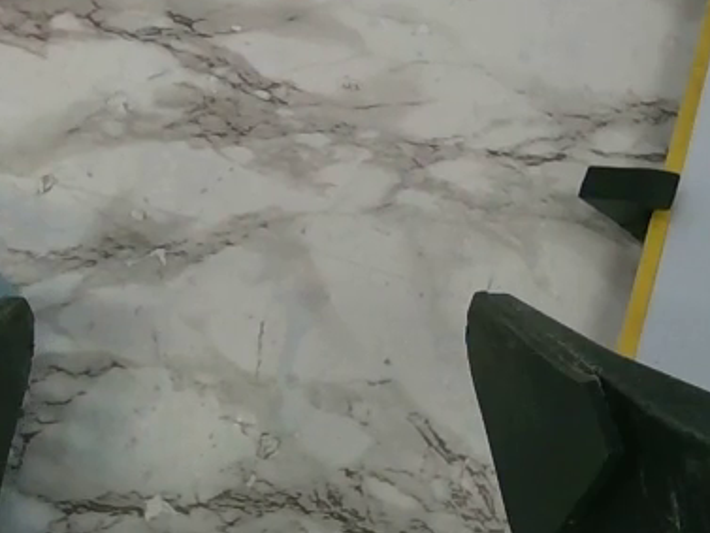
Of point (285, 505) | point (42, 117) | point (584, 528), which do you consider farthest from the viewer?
point (42, 117)

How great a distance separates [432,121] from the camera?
0.301 m

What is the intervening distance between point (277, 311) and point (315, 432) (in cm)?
4.5

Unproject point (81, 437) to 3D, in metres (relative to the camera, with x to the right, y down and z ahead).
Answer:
(-0.097, 0.061, 0.259)

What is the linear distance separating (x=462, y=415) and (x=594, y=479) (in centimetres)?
17.1

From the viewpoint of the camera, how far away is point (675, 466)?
79 mm

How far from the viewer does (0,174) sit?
0.948 feet

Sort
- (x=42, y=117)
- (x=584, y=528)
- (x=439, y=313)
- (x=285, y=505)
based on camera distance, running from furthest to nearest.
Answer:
(x=42, y=117)
(x=439, y=313)
(x=285, y=505)
(x=584, y=528)

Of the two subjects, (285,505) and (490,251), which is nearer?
(285,505)

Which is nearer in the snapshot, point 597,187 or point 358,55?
point 597,187

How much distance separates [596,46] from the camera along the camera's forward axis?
31.4cm

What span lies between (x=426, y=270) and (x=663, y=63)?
0.135 meters

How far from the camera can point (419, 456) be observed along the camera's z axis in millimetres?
262

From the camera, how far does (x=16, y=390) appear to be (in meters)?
0.134

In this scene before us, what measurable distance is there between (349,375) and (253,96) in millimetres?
121

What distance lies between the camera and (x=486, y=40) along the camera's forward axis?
1.030ft

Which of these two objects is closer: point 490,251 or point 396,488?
point 396,488

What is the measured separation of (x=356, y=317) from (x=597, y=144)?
0.119 metres

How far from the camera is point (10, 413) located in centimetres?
13.2

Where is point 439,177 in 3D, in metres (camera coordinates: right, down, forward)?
(0.033, -0.035, 0.294)

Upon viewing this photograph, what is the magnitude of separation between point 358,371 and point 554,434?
0.535ft

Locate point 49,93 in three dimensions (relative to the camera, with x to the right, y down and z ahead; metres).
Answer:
(-0.130, -0.074, 0.301)

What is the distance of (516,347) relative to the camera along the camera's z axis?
0.408 ft
